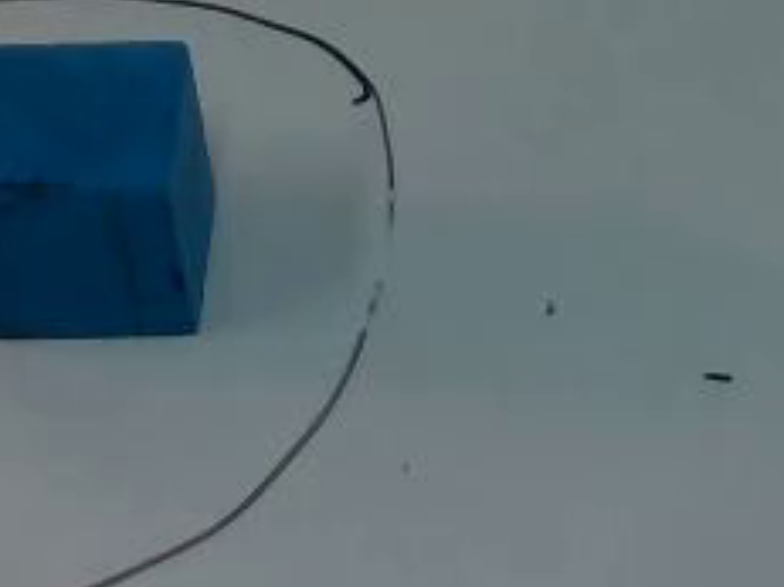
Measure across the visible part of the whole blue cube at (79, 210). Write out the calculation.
Physical size: about 6.7 cm
Endpoints: (76, 47), (83, 335)
Size in pixels = sqrt((83 - 76)^2 + (335 - 47)^2) = 288 px
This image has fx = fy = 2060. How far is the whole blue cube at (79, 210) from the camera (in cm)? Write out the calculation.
Distance = focal length * physical size / size in pixels = 2060 * 6.7 / 288 = 47.9 cm
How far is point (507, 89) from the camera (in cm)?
54.8
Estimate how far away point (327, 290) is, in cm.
49.9
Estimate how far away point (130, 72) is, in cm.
47.4
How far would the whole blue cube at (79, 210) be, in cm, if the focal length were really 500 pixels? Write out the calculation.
Distance = focal length * physical size / size in pixels = 500 * 6.7 / 288 = 11.6 cm
